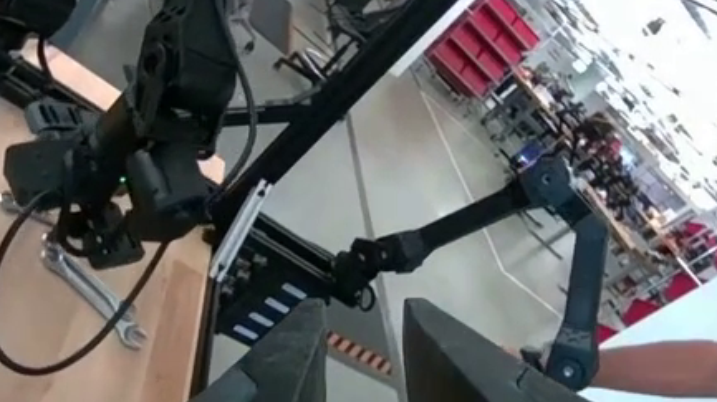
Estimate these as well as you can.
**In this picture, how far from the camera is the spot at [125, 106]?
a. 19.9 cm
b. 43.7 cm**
b. 43.7 cm

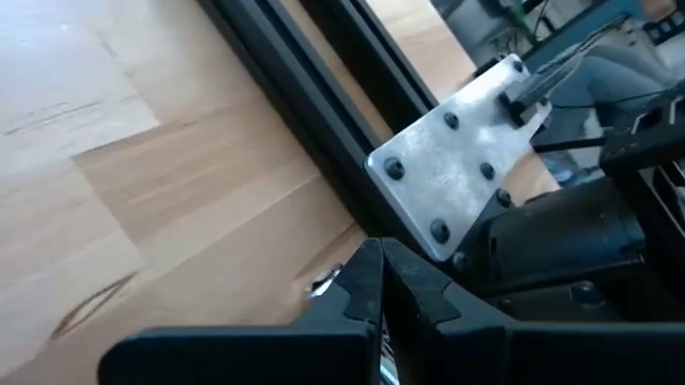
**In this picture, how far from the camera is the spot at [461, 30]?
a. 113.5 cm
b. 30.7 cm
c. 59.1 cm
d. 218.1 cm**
d. 218.1 cm

